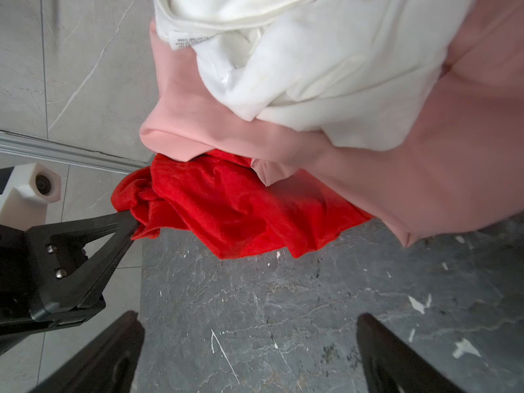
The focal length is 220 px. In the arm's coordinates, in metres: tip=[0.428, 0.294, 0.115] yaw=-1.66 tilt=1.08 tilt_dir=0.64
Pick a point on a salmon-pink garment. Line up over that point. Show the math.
Salmon-pink garment: at (483, 160)
Spot straight below the gripper: (357, 295)
Offset right in the image ~ 0.077 m
Offset up in the image ~ 0.058 m
Image right, in the arm's axes = (cos(yaw), sin(yaw)) = (cos(-1.66), sin(-1.66)) = (-0.089, -0.996)
Image up, in the arm's axes = (-sin(yaw), cos(yaw)) = (0.996, -0.089)
Move = offset right * image right + offset up * image up = 0.077 * (-0.089, -0.996) + 0.058 * (0.996, -0.089) = (0.051, -0.082) m
New position = tip + move = (0.428, 0.294) + (0.051, -0.082) = (0.479, 0.212) m
Distance to move = sqrt(0.051**2 + (-0.082)**2) = 0.097 m
Lined up before the move (within 0.02 m)? 0.097 >= 0.02, so no
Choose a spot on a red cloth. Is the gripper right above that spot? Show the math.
Red cloth: at (206, 195)
Spot straight below the gripper: (357, 295)
Offset right in the image ~ -0.064 m
Offset up in the image ~ 0.068 m
Image right, in the arm's axes = (cos(yaw), sin(yaw)) = (cos(-1.66), sin(-1.66)) = (-0.089, -0.996)
Image up, in the arm's axes = (-sin(yaw), cos(yaw)) = (0.996, -0.089)
Move = offset right * image right + offset up * image up = -0.064 * (-0.089, -0.996) + 0.068 * (0.996, -0.089) = (0.073, 0.058) m
New position = tip + move = (0.428, 0.294) + (0.073, 0.058) = (0.501, 0.352) m
Distance to move = sqrt(0.073**2 + 0.058**2) = 0.093 m
Lined up (within 0.02 m)? 0.093 >= 0.02, so no
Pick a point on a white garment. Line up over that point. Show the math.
White garment: at (191, 21)
Spot straight below the gripper: (357, 295)
Offset right in the image ~ -0.015 m
Offset up in the image ~ 0.147 m
Image right, in the arm's axes = (cos(yaw), sin(yaw)) = (cos(-1.66), sin(-1.66)) = (-0.089, -0.996)
Image up, in the arm's axes = (-sin(yaw), cos(yaw)) = (0.996, -0.089)
Move = offset right * image right + offset up * image up = -0.015 * (-0.089, -0.996) + 0.147 * (0.996, -0.089) = (0.148, 0.002) m
New position = tip + move = (0.428, 0.294) + (0.148, 0.002) = (0.576, 0.296) m
Distance to move = sqrt(0.148**2 + 0.002**2) = 0.148 m
Lined up before the move (within 0.02 m)? 0.148 >= 0.02, so no
